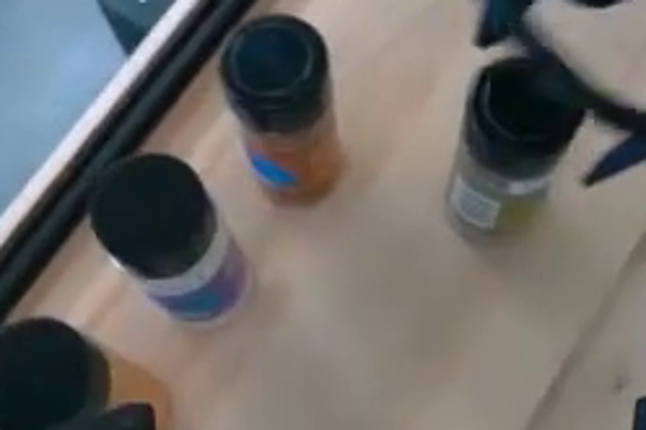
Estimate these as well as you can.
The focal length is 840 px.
(1) the black-capped spice jar near (271, 66) broader than 7 centimetres
Reply YES or NO.
Solution: NO
(2) For this image, determine the depth of the black-capped spice jar near (271, 66). Use cm.
Solution: 32.7 centimetres
